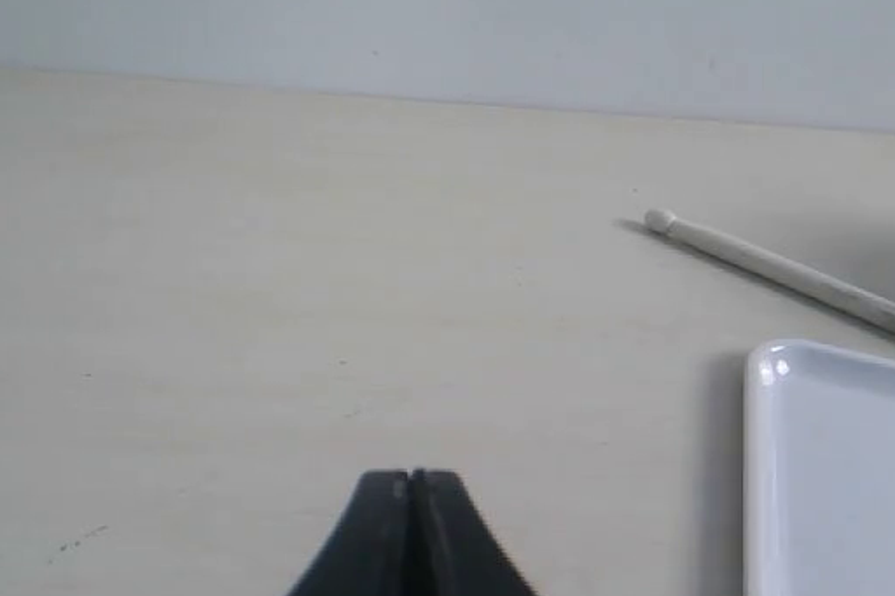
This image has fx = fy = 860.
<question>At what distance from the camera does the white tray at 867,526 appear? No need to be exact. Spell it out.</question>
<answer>Thirty-four centimetres.</answer>
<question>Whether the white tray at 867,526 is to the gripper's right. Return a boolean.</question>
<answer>True</answer>
